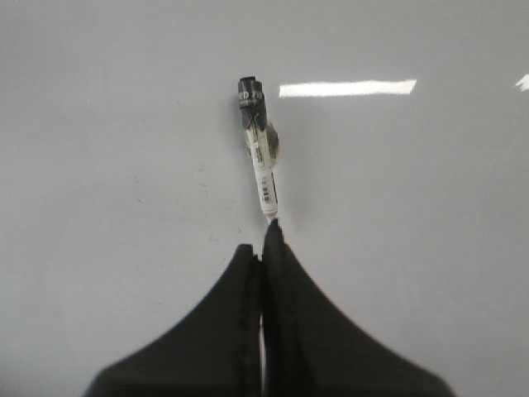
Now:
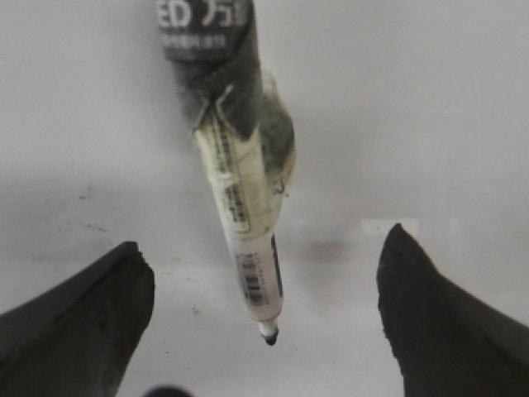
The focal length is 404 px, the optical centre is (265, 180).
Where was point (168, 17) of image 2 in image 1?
[243, 96]
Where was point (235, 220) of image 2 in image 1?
[258, 161]
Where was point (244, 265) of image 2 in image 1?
[262, 182]
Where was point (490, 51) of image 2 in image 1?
[340, 109]
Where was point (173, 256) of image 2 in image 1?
[231, 199]
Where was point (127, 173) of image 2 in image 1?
[217, 158]
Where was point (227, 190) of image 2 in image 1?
[256, 149]
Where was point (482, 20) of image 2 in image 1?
[334, 99]
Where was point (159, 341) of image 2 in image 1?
[222, 252]
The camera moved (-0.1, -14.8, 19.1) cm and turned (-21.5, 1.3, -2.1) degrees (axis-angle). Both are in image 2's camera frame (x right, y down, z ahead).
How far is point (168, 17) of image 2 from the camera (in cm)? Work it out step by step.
Match in image 1: (243, 96)
Lens distortion: small
Corrected for the turn = (243, 96) rotated by (21.5, -1.3, 2.1) degrees = (236, -86)
Shift in y = -86 − 17 = -103 px
Pixels from centre = -86 − 180 = -266 px
Depth = (focal length × move down − pixels from centre × move ahead) ÷ shift = (404 × (-14.8) − (-266) × 19.1) ÷ (-103) = (-5979.2 − (-5080.6)) ÷ (-103) = -898.6 ÷ (-103) = 8.7 cm
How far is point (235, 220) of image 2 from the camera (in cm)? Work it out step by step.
Match in image 1: (258, 161)
Lens distortion: small
Corrected for the turn = (258, 161) rotated by (21.5, -1.3, 2.1) degrees = (251, -2)
Shift in y = -2 − 220 = -222 px
Pixels from centre = -2 − 180 = -182 px
Depth = (focal length × move down − pixels from centre × move ahead) ÷ shift = (404 × (-14.8) − (-182) × 19.1) ÷ (-222) = (-5979.2 − (-3476.2)) ÷ (-222) = -2503 ÷ (-222) = 11.3 cm
